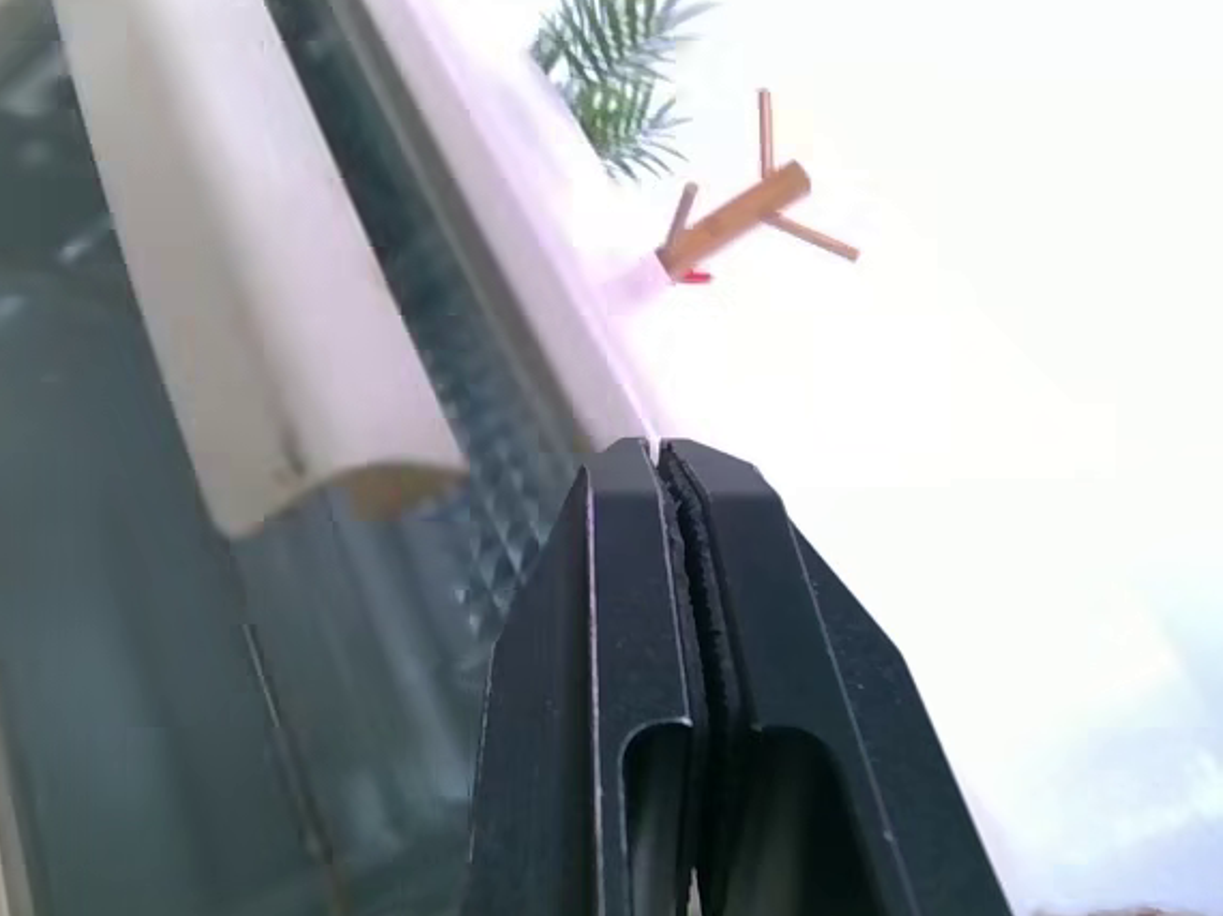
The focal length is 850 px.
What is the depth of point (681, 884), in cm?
6.6
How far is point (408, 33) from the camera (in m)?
0.15
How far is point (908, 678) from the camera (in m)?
0.06
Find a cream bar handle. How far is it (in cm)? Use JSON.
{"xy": [219, 249], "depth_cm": 10.5}
